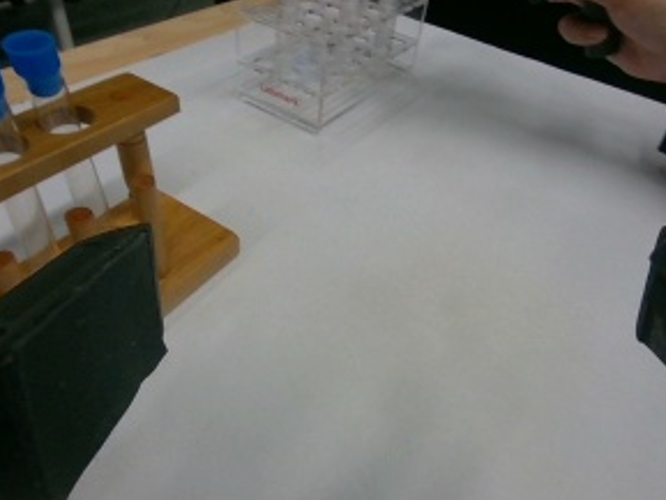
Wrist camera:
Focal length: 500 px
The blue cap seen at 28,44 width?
0.6 inches.
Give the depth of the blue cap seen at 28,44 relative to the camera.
7.1 inches.
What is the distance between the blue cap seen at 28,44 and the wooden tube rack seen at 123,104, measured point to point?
1.8 inches.
